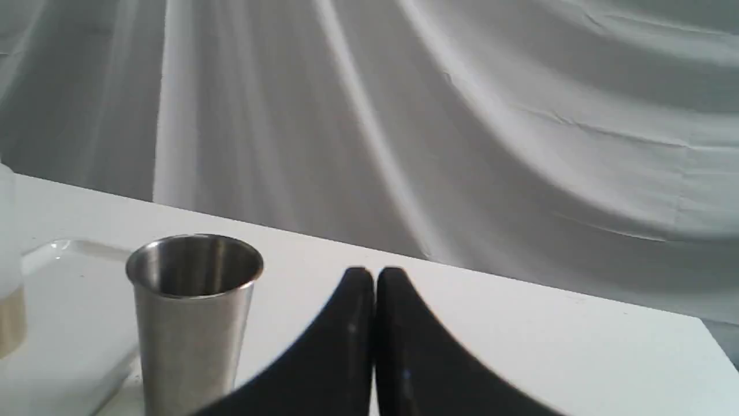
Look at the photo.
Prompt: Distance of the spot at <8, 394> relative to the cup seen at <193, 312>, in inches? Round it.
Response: 6 inches.

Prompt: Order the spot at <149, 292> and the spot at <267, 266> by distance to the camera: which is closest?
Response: The spot at <149, 292>.

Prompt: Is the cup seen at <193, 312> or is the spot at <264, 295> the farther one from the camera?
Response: The spot at <264, 295>.

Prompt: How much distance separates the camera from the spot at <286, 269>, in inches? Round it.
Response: 22 inches.

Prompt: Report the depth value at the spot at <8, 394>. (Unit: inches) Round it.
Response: 13 inches.

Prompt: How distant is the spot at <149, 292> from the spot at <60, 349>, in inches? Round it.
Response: 6 inches.

